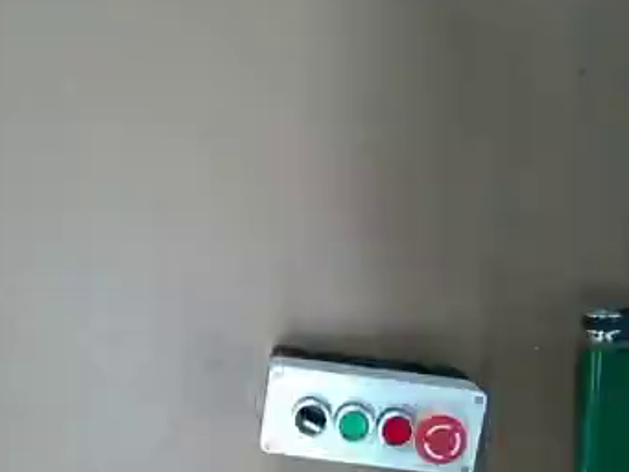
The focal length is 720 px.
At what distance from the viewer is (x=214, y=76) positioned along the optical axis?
0.590 metres

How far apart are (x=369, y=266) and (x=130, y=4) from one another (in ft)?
0.940

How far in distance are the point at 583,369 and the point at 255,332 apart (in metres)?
0.267

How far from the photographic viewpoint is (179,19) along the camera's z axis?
0.585 meters

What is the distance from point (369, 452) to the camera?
54.5 cm

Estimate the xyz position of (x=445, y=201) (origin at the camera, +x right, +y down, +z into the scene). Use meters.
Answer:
(0.108, -0.027, 0.609)

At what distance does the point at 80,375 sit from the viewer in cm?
60.0

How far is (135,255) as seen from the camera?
0.596 metres

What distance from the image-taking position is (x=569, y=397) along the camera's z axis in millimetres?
627

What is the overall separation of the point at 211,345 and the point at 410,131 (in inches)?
9.60

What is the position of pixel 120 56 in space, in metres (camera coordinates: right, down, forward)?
(-0.156, -0.144, 0.584)

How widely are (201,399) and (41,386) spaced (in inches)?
5.52

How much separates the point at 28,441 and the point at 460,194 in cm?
42.9

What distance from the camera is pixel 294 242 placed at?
0.603 m

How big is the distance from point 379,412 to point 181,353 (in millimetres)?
177

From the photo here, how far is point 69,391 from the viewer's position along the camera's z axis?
600 mm

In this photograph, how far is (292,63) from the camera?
0.593 meters

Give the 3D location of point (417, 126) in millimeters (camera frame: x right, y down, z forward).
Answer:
(83, -88, 603)
